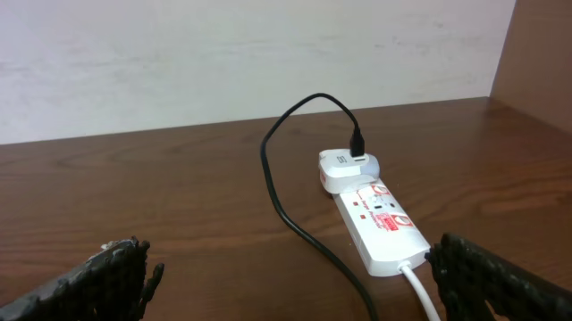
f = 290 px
For this image, determine the depth of the point at (184, 133).
Looks like 58.9 centimetres.
Nearer to camera: the point at (278, 215), or the point at (172, 24)?
The point at (278, 215) is in front.
Distance of the point at (27, 37) from camera < 90 centimetres? (Y/N)
Y
